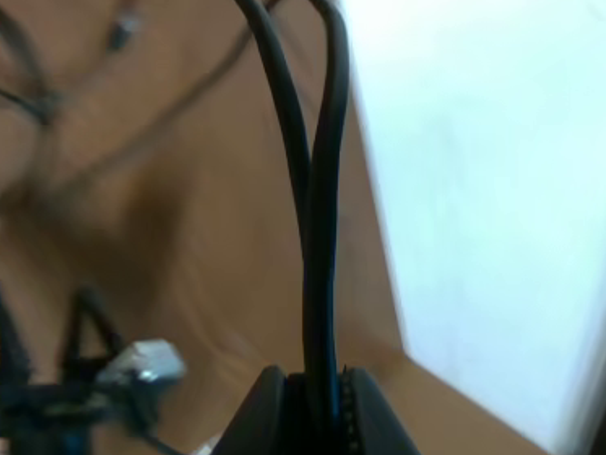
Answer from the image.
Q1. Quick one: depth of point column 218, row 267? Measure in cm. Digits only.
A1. 64.9

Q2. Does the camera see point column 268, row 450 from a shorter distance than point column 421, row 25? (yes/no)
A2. Yes.

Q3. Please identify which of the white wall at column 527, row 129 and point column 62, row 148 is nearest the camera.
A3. point column 62, row 148

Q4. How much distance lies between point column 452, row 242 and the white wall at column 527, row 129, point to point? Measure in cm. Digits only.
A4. 26.9

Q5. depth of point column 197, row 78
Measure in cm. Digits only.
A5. 51.7

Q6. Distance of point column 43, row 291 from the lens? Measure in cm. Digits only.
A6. 50.2

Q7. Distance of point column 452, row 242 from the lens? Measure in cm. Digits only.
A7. 78.2

